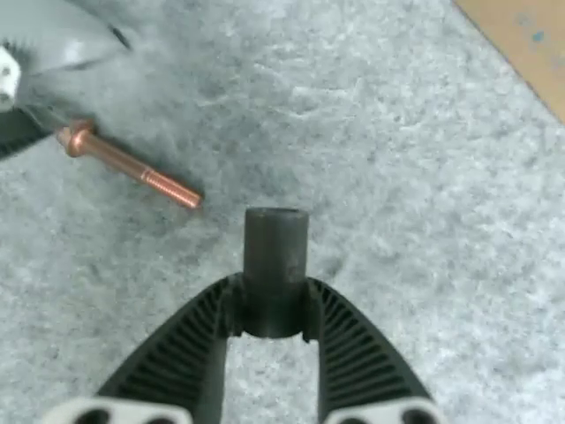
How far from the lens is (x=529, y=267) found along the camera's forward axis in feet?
0.615

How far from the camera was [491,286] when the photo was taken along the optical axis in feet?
0.612

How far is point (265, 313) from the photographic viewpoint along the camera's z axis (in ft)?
0.384

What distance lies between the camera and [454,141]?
0.196 metres

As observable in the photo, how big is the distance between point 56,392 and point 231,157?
13.9 centimetres

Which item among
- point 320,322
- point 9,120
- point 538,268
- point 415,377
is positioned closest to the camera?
point 415,377

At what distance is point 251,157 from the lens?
0.198 meters

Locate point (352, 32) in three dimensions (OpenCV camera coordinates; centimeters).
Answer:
(3.1, -9.2, 20.4)

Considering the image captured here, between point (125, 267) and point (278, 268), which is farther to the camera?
point (125, 267)

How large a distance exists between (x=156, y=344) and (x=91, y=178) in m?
0.137

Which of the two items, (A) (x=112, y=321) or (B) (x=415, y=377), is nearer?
(B) (x=415, y=377)

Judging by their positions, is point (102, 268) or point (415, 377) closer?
point (415, 377)

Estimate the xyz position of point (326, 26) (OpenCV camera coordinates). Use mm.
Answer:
(18, -95, 205)

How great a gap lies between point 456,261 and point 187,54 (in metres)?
0.169

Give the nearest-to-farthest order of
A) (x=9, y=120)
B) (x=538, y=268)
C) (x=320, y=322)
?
(x=320, y=322) < (x=9, y=120) < (x=538, y=268)

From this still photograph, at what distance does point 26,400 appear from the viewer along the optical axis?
0.188 m

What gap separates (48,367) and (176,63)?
0.162 meters

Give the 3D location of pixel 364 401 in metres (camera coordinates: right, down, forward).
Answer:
(0.015, 0.038, 0.081)

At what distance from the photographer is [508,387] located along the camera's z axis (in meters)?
0.181

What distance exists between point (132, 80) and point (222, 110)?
0.049 meters

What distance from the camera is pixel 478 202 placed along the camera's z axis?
0.192 metres

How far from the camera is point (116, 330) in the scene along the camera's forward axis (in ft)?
0.626

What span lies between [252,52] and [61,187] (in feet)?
0.388
